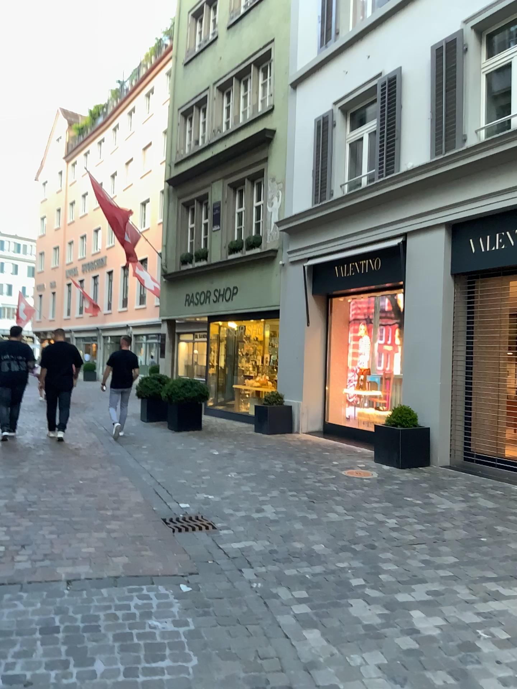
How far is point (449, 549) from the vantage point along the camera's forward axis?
4078 mm

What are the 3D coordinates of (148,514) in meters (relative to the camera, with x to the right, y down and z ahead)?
(-0.90, 1.46, 4.71)

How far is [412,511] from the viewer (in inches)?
195

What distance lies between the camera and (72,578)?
3.28 metres

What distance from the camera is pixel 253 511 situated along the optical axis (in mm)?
4879

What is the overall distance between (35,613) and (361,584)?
1.82 metres

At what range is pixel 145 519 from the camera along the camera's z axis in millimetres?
4555

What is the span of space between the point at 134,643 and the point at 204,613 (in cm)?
46

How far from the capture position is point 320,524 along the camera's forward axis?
4.55 metres

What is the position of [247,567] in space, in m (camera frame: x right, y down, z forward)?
(-0.06, 1.47, 3.63)

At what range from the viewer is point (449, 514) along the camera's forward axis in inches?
193

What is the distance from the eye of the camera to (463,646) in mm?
2717

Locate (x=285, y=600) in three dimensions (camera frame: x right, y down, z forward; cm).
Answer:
(15, 146, 316)

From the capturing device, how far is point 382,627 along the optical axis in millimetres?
2887
